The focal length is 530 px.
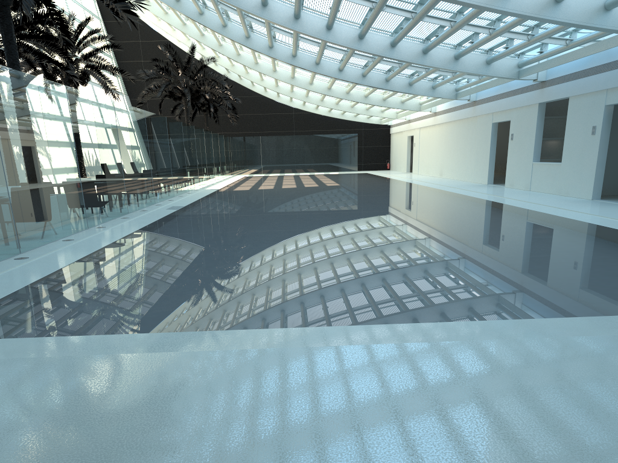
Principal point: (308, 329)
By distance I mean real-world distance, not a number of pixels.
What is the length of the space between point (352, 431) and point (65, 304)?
12.5ft

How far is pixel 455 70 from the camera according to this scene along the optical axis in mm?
15563

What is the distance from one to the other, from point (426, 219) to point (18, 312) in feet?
27.2

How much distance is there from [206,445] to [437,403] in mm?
1255

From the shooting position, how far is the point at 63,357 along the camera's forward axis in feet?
12.2

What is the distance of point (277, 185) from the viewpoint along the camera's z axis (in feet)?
82.0

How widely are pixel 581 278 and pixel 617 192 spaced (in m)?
11.0

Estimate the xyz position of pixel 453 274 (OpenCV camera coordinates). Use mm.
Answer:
(1669, -639, 6075)

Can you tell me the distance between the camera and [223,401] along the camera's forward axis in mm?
2971

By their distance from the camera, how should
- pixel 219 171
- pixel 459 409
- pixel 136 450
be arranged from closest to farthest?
pixel 136 450 → pixel 459 409 → pixel 219 171

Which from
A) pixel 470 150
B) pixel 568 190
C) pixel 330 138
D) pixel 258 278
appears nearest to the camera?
pixel 258 278

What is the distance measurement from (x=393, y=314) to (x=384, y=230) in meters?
5.30

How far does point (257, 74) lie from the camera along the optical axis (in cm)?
3185

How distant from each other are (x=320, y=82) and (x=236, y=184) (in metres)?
6.71

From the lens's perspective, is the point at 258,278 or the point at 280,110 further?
the point at 280,110

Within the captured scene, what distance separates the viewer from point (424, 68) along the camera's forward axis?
60.2 ft

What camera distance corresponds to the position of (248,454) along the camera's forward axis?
7.99ft

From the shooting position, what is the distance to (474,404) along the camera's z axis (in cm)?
285

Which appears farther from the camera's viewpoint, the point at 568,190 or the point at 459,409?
the point at 568,190

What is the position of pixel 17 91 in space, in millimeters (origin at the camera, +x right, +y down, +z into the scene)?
(-4435, -3629, 8014)

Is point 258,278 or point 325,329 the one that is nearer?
point 325,329

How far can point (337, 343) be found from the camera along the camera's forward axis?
3889mm

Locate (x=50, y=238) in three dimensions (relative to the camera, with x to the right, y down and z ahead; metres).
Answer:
(-4.38, -1.54, 8.92)
